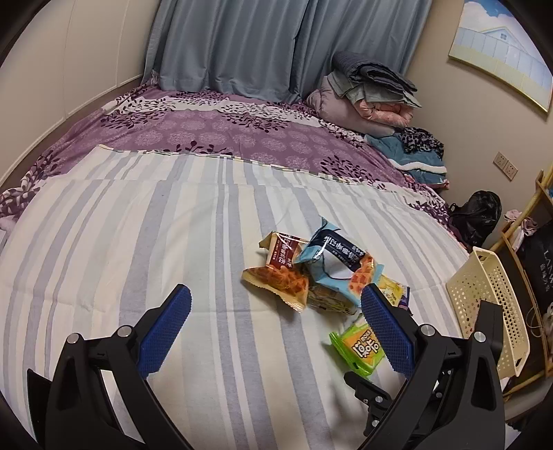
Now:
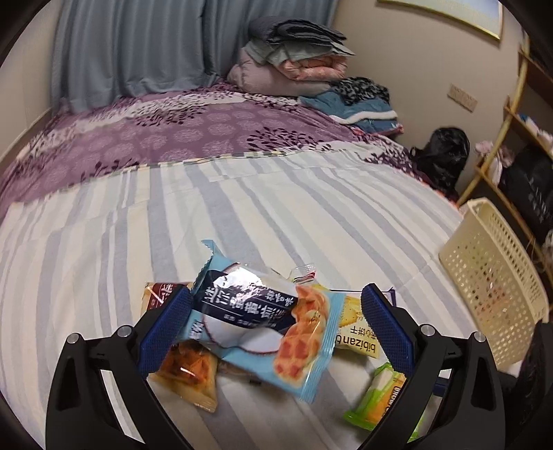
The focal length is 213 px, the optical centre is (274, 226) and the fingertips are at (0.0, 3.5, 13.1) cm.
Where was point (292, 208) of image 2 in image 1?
[354, 221]
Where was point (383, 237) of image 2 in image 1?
[409, 258]
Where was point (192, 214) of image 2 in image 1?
[288, 205]
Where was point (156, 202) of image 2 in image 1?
[260, 188]
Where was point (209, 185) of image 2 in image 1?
[298, 189]
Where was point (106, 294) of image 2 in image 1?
[222, 235]
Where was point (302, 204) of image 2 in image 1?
[360, 221]
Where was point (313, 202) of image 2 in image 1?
[368, 222]
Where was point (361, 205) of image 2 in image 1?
[399, 234]
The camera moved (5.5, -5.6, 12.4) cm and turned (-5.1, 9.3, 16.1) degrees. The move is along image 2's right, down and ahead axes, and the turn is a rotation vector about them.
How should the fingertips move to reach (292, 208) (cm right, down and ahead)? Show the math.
Match in image 1: (354, 221)
Lens distortion: small
Without the rotation = (354, 221) rotated by (5.1, -9.3, -16.1) degrees = (311, 186)
Shift in y = 186 - 208 = -22 px
Pixels from centre = 186 - 226 = -40 px
Depth = (focal length * move down - pixels from centre * move ahead) / shift = (213 * (-5.6) - (-40) * 12.4) / (-22) = (-1192.8 - (-496)) / (-22) = -696.8 / (-22) = 31.7 cm
Right of the camera = (x - centre x) * depth / focal length = (292 - 274) * 31.7 / 213 = 2.7 cm
Down from the camera = (y - centre y) * depth / focal length = (208 - 226) * 31.7 / 213 = -2.7 cm
From the fingertips = (right, down, depth) - fingertips = (2.7, -2.7, 31.7) - (0.0, 3.5, 13.1) = (2.7, -6.2, 18.6) cm
Between the fingers? no
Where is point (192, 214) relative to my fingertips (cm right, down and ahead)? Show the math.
Match in image 1: (288, 205)
Lens distortion: too large to triangulate
Estimated depth ~ 26.8 cm
Right of the camera ~ -10.9 cm
Down from the camera ~ -1.7 cm
From the fingertips = (right, down, depth) - fingertips = (-10.9, -1.7, 26.8) - (0.0, 3.5, 13.1) = (-10.9, -5.2, 13.7) cm
Between the fingers? no
